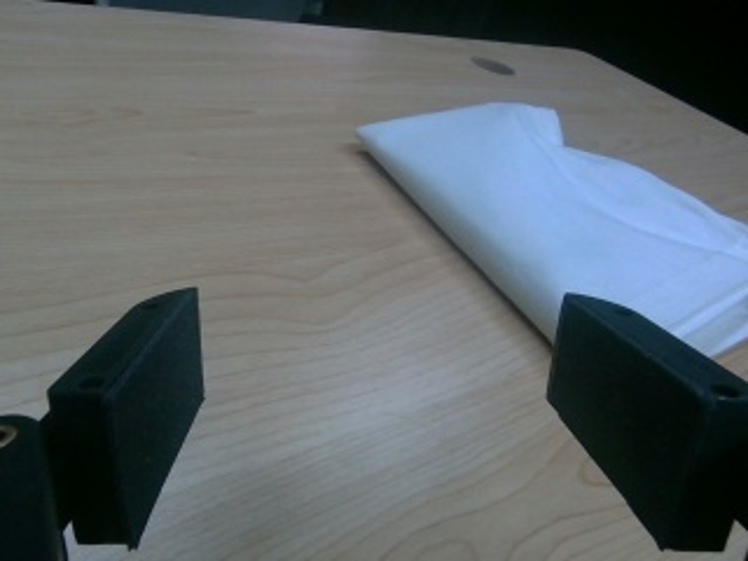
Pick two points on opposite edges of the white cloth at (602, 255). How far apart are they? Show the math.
True size ≈ 22.5 cm
Edges: (379, 122), (742, 338)
Apparent size = √((742 - 379)² + (338 - 122)²) = 422 px
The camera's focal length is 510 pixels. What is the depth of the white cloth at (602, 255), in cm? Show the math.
Distance from the camera = focal length · true size / apparent size = 510 · 22.5 / 422 = 27.2 cm
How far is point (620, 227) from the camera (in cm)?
26.5
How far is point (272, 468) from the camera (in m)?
0.154
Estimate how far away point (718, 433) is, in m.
0.064
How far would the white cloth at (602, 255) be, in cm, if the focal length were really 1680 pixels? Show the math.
Distance from the camera = focal length · true size / apparent size = 1680 · 22.5 / 422 = 89.6 cm
